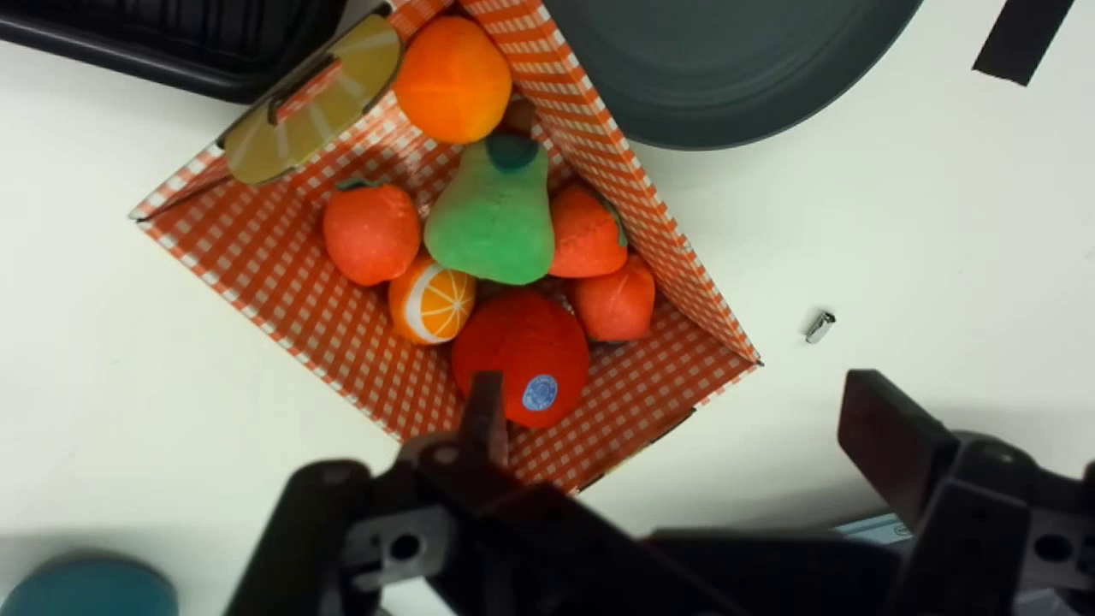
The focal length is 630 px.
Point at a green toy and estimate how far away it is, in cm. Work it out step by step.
Position in the image: (488, 233)
Endpoints: (481, 277), (512, 134)
Span in the image = sqrt((512 - 481)**2 + (277 - 134)**2) = 146 px
Real span ~ 7.7 cm
Distance = focal length * real span / span in the image = 630 * 7.7 / 146 = 33.2 cm
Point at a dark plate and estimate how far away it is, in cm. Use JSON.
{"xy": [713, 71], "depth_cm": 35.6}
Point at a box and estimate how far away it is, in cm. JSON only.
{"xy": [233, 228], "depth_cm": 28.1}
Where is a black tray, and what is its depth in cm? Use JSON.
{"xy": [215, 48], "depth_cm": 30.5}
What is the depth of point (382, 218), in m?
0.319
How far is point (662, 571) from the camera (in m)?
0.078
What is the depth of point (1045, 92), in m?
0.416
